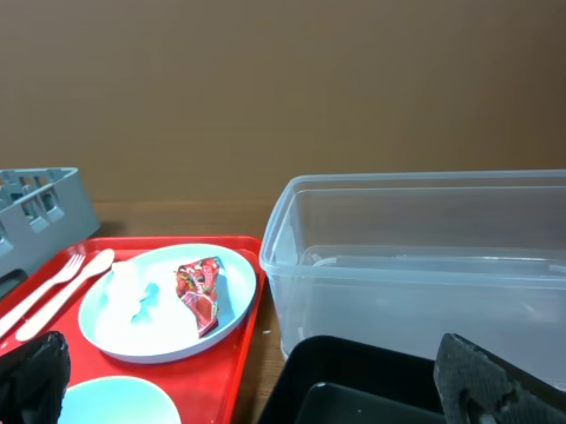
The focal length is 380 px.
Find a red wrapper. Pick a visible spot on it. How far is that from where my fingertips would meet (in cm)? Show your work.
Where the fingertips would meet: pixel (251, 351), depth ~ 9.5 cm
Red wrapper: pixel (197, 275), depth ~ 44.1 cm
Forward = object depth - fingertip depth = 44.1 - 9.5 = 34.6 cm
Right of the fingertips ~ -6.3 cm
Down from the fingertips ~ 3.9 cm
Total distance = sqrt(forward**2 + right**2 + down**2) = sqrt(34.6**2 + (-6.3)**2 + 3.9**2) = 35.4 cm
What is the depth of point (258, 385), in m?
0.31
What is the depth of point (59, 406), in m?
0.09
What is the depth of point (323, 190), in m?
0.42
